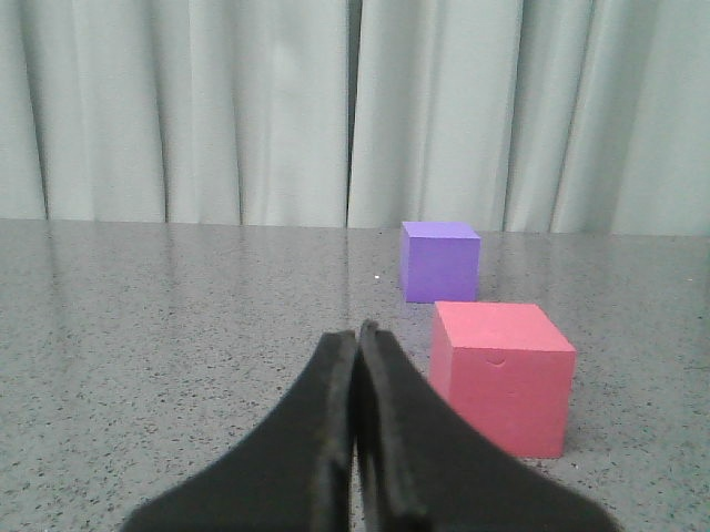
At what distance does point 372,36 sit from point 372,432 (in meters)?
0.64

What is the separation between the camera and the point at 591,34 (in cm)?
67.1

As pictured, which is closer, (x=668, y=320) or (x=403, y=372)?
(x=403, y=372)

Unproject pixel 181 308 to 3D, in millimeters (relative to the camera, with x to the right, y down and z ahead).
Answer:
(-148, 57, 464)

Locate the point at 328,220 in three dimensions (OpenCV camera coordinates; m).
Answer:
(-0.037, -0.029, 0.737)

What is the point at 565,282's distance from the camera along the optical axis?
1.816 ft

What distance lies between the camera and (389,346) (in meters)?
0.11

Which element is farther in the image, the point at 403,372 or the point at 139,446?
the point at 139,446

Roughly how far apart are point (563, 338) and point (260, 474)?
0.807 feet

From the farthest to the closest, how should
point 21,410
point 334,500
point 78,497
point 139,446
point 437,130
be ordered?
point 437,130 > point 21,410 > point 139,446 > point 78,497 > point 334,500

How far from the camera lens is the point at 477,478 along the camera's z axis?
0.07 m

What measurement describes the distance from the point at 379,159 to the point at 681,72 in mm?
395

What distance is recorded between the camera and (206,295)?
1.629ft

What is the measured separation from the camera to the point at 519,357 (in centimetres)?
26.6

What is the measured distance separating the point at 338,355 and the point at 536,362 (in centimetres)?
18.8

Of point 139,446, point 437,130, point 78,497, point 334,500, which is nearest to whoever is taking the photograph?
point 334,500

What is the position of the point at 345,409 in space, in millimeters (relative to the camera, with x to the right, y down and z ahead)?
(-2, 27, 86)

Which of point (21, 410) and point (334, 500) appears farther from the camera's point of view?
point (21, 410)

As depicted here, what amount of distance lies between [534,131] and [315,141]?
282mm

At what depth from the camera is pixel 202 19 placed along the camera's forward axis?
66.3 centimetres

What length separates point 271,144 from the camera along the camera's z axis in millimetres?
716

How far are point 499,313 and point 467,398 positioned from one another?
6.0 cm

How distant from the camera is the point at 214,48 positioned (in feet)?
2.22
